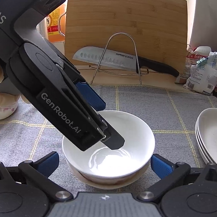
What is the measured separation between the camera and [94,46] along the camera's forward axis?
0.359 meters

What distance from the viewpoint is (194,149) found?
0.761 feet

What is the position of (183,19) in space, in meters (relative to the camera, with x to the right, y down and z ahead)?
(0.221, -0.269, 0.319)

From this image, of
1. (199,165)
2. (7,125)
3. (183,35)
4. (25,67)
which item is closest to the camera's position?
(25,67)

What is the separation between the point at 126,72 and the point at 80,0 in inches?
10.24

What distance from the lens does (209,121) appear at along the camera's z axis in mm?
255

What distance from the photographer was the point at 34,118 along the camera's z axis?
288 mm

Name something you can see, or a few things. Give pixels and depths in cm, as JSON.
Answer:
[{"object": "knife", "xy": [110, 59], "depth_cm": 36.6}]

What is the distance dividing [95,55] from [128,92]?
133mm

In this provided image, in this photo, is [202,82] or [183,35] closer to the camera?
[183,35]

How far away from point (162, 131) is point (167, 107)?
0.083m

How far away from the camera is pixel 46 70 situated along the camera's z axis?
0.079m

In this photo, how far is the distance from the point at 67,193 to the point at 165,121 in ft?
0.909

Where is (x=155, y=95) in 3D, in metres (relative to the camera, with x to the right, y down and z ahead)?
(0.126, -0.036, 0.365)

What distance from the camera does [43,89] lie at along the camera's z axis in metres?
0.075

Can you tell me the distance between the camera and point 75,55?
1.199 feet

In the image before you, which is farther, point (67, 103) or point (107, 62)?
point (107, 62)

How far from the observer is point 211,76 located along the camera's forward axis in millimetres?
353
